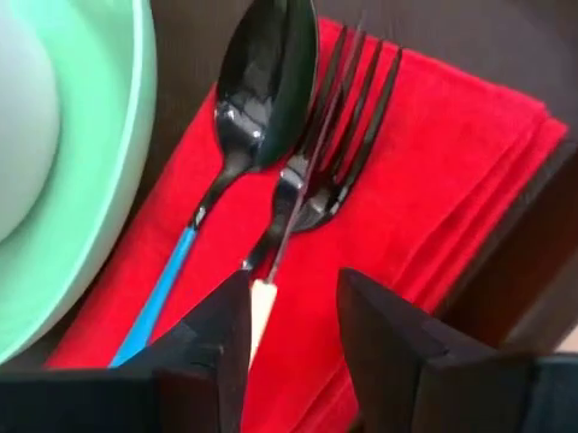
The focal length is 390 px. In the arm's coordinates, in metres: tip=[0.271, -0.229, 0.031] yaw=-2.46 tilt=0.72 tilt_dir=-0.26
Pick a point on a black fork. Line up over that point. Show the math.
Black fork: pixel (337, 173)
Spot straight below the gripper: (323, 287)
Gap right in the picture ≈ 0.008 m
Gap up in the picture ≈ 0.039 m
Picture right, in the arm's axes = (cos(yaw), sin(yaw)) = (cos(-2.46), sin(-2.46)) = (-0.777, -0.630)
Picture up, in the arm's axes = (-sin(yaw), cos(yaw)) = (0.630, -0.777)
Move = gap right × picture right + gap up × picture up = 0.008 × (-0.777, -0.630) + 0.039 × (0.630, -0.777) = (0.018, -0.035) m
Target = tip + move = (0.271, -0.229) + (0.018, -0.035) = (0.289, -0.264) m
Length of the move = √(0.018² + (-0.035)²) = 0.039 m
Lined up to begin with (within 0.02 m)? 0.039 ≥ 0.02, so no
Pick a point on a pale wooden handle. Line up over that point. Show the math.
Pale wooden handle: pixel (263, 290)
Spot straight below the gripper: (323, 287)
Gap right in the picture ≈ -0.020 m
Gap up in the picture ≈ -0.001 m
Picture right, in the arm's axes = (cos(yaw), sin(yaw)) = (cos(-2.46), sin(-2.46)) = (-0.777, -0.630)
Picture up, in the arm's axes = (-sin(yaw), cos(yaw)) = (0.630, -0.777)
Move = gap right × picture right + gap up × picture up = -0.020 × (-0.777, -0.630) + (-0.001) × (0.630, -0.777) = (0.015, 0.013) m
Target = tip + move = (0.271, -0.229) + (0.015, 0.013) = (0.286, -0.216) m
Length of the move = √(0.015² + 0.013²) = 0.01985 m
Lined up to begin with (within 0.02 m)? 0.01985 < 0.02, so yes
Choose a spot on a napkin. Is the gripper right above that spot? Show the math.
Napkin: pixel (469, 137)
Spot straight below the gripper: (323, 287)
Gap right in the picture ≈ 0.049 m
Gap up in the picture ≈ 0.043 m
Picture right, in the arm's axes = (cos(yaw), sin(yaw)) = (cos(-2.46), sin(-2.46)) = (-0.777, -0.630)
Picture up, in the arm's axes = (-sin(yaw), cos(yaw)) = (0.630, -0.777)
Move = gap right × picture right + gap up × picture up = 0.049 × (-0.777, -0.630) + 0.043 × (0.630, -0.777) = (-0.011, -0.064) m
Target = tip + move = (0.271, -0.229) + (-0.011, -0.064) = (0.260, -0.293) m
Length of the move = √((-0.011)² + (-0.064)²) = 0.065 m
Lined up (within 0.02 m)? 0.065 ≥ 0.02, so no
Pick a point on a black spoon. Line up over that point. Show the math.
Black spoon: pixel (265, 84)
Spot straight below the gripper: (323, 287)
Gap right in the picture ≈ -0.011 m
Gap up in the picture ≈ 0.068 m
Picture right, in the arm's axes = (cos(yaw), sin(yaw)) = (cos(-2.46), sin(-2.46)) = (-0.777, -0.630)
Picture up, in the arm's axes = (-sin(yaw), cos(yaw)) = (0.630, -0.777)
Move = gap right × picture right + gap up × picture up = -0.011 × (-0.777, -0.630) + 0.068 × (0.630, -0.777) = (0.051, -0.046) m
Target = tip + move = (0.271, -0.229) + (0.051, -0.046) = (0.322, -0.275) m
Length of the move = √(0.051² + (-0.046)²) = 0.069 m
Lined up to begin with (within 0.02 m)? 0.069 ≥ 0.02, so no
